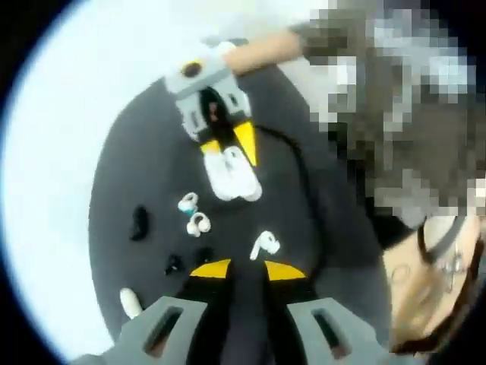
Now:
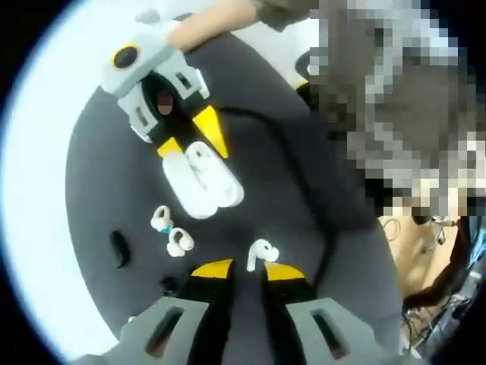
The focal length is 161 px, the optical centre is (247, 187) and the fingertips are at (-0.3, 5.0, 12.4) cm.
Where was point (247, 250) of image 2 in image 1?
[254, 240]
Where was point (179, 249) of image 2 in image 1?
[196, 230]
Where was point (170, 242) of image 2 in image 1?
[190, 223]
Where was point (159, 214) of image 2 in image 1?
[187, 198]
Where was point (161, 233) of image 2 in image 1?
[184, 213]
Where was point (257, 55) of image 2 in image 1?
[293, 88]
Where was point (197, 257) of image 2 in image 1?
[209, 239]
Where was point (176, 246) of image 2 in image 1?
[195, 227]
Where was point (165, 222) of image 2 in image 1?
[191, 205]
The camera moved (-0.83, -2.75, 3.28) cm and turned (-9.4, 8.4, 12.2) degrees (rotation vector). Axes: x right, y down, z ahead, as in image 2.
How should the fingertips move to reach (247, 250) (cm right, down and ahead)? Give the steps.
Match in image 1: (254, 240)
Lens distortion: small
Without the rotation = (254, 240) rotated by (9.4, -8.4, -12.2) degrees = (239, 212)
Disparity in y = 212 - 250 = -38 px
Pixels from centre = 212 - 187 = 25 px
Depth = (focal length * move down - pixels from centre * move ahead) / disparity = (161 * (-2.75) - 25 * 3.28) / (-38) = (-442.75 - 82) / (-38) = -524.75 / (-38) = 13.8 cm
Right of the camera ≈ 0.0 cm
Down from the camera ≈ 5.8 cm
From the fingertips = (right, down, depth) - fingertips = (0.0, 5.8, 13.8) - (-0.3, 5.0, 12.4) = (0.3, 0.8, 1.4) cm
Between the fingers? maybe
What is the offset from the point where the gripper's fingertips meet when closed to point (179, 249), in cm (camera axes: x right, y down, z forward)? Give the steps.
Match in image 1: (196, 230)
Lens distortion: too large to triangulate
Estimated depth ≈ 13.4 cm
Right of the camera ≈ -6.4 cm
Down from the camera ≈ 5.9 cm
From the fingertips = (right, down, depth) - fingertips = (-6.4, 5.9, 13.4) - (-0.3, 5.0, 12.4) = (-6.1, 0.9, 1.0) cm
Between the fingers? no
